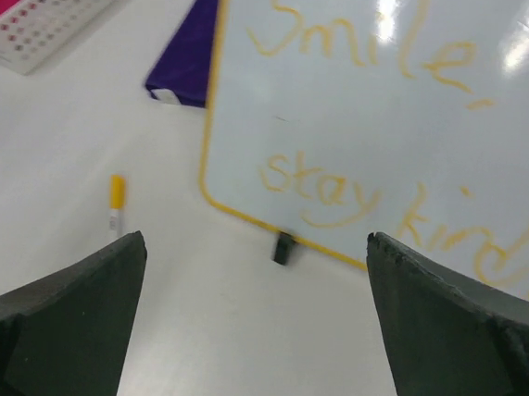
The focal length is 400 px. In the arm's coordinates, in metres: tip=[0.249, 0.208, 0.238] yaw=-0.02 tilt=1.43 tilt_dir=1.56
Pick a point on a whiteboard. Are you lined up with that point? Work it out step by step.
Whiteboard: pixel (432, 115)
Where the gripper would land, going straight down: (274, 350)
Error right in the picture ≈ 0.119 m
Error up in the picture ≈ 0.132 m
Picture right, in the arm's axes = (cos(yaw), sin(yaw)) = (cos(-0.02), sin(-0.02)) = (1.000, -0.020)
Picture up, in the arm's axes = (-sin(yaw), cos(yaw)) = (0.020, 1.000)
Move = error right * picture right + error up * picture up = 0.119 * (1.000, -0.020) + 0.132 * (0.020, 1.000) = (0.122, 0.130) m
Target = tip + move = (0.249, 0.208) + (0.122, 0.130) = (0.371, 0.338) m
Length of the move = sqrt(0.122^2 + 0.130^2) = 0.178 m
Lined up (within 0.02 m)? 0.178 >= 0.02, so no
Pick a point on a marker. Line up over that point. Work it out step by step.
Marker: pixel (118, 181)
Where the gripper would land, going straight down: (274, 350)
Error right in the picture ≈ -0.167 m
Error up in the picture ≈ 0.175 m
Picture right, in the arm's axes = (cos(yaw), sin(yaw)) = (cos(-0.02), sin(-0.02)) = (1.000, -0.020)
Picture up, in the arm's axes = (-sin(yaw), cos(yaw)) = (0.020, 1.000)
Move = error right * picture right + error up * picture up = -0.167 * (1.000, -0.020) + 0.175 * (0.020, 1.000) = (-0.164, 0.178) m
Target = tip + move = (0.249, 0.208) + (-0.164, 0.178) = (0.085, 0.386) m
Length of the move = sqrt((-0.164)^2 + 0.178^2) = 0.242 m
Lined up before the move (within 0.02 m)? 0.242 >= 0.02, so no
